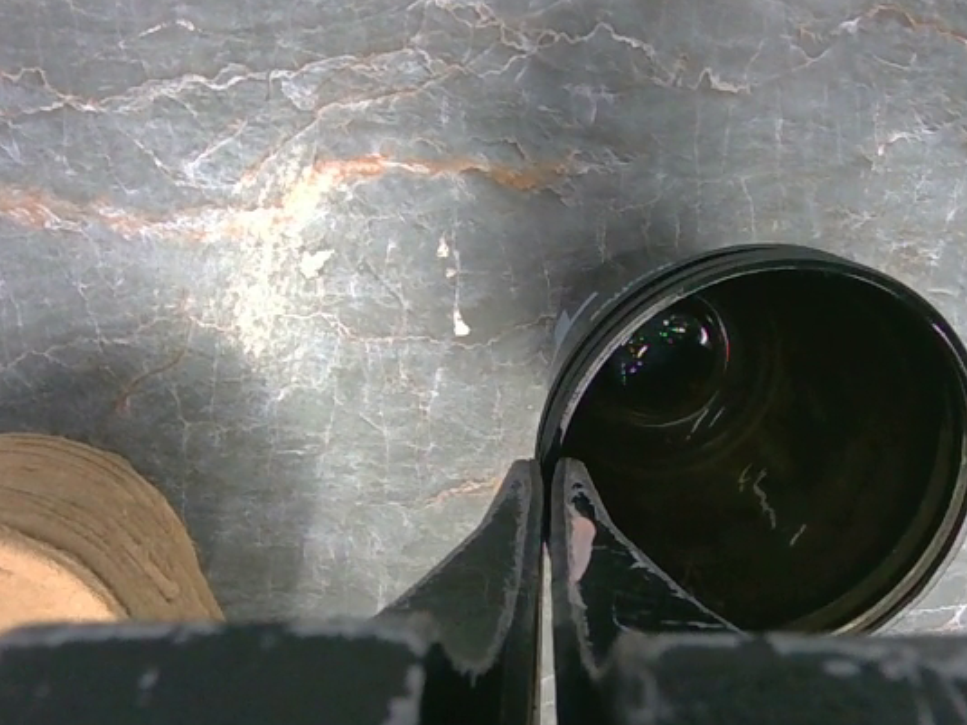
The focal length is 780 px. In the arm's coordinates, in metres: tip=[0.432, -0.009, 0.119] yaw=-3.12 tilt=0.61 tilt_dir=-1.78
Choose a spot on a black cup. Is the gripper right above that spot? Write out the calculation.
Black cup: at (767, 411)
Going straight down, the gripper lands at: (497, 344)
Offset right in the picture ≈ 0.063 m
Offset up in the picture ≈ -0.005 m
Picture right, in the arm's axes = (cos(yaw), sin(yaw)) = (cos(-3.12), sin(-3.12)) = (-1.000, -0.022)
Picture up, in the arm's axes = (-sin(yaw), cos(yaw)) = (0.022, -1.000)
Move = offset right · picture right + offset up · picture up = 0.063 · (-1.000, -0.022) + (-0.005) · (0.022, -1.000) = (-0.063, 0.004) m
Target = tip + move = (0.432, -0.009) + (-0.063, 0.004) = (0.369, -0.005) m
Distance to move = √((-0.063)² + 0.004²) = 0.063 m
Lined up (within 0.02 m)? 0.063 ≥ 0.02, so no
